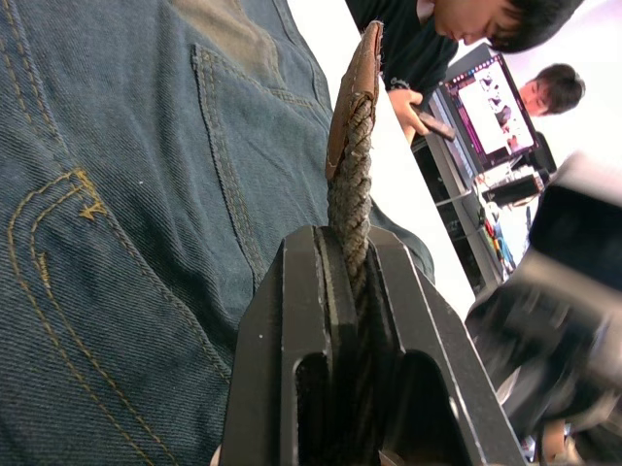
How far away from the viewer does the glowing computer monitor at pixel (482, 97) sit? About 1301 millimetres.
Compared with the surface at (401, 258), is the denim shorts at pixel (127, 214) farther from the camera? Yes.
Please tell me the depth of the braided belt at pixel (352, 184) as seen from the camera. I'd say 75 millimetres.
Is the gap between the camera and the surface at (579, 243) smaller than 110 millimetres? No.
